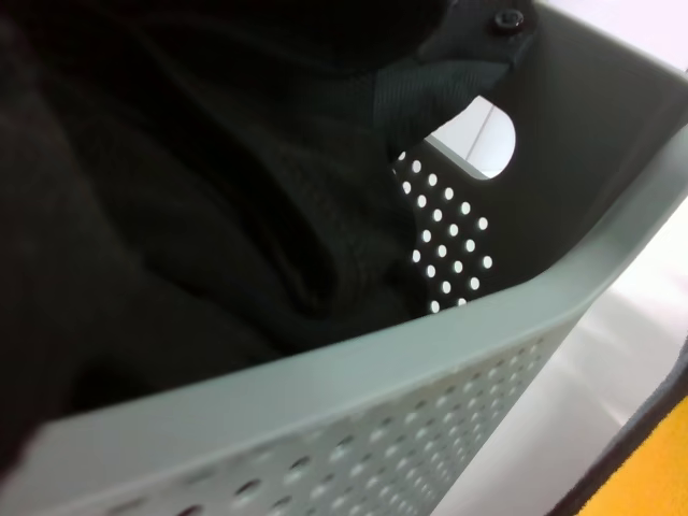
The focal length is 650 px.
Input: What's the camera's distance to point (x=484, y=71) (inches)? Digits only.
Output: 8.1
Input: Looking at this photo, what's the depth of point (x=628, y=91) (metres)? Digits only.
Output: 0.206
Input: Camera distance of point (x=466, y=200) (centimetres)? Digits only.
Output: 26.8
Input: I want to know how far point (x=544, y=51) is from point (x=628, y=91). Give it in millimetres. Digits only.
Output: 35
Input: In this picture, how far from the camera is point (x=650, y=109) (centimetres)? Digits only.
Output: 20.0
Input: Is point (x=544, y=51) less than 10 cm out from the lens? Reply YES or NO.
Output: NO.
